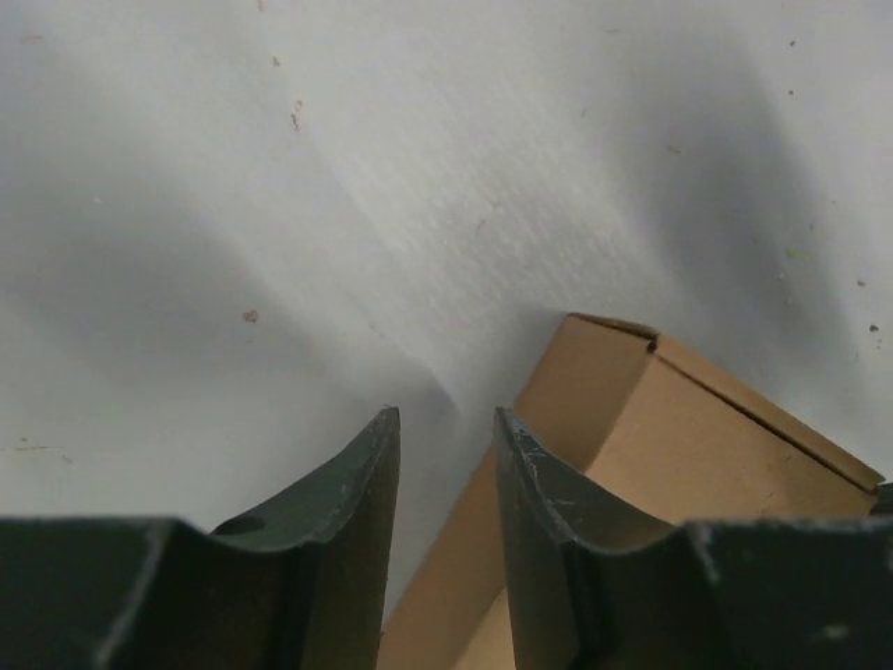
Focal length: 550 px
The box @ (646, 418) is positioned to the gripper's right.
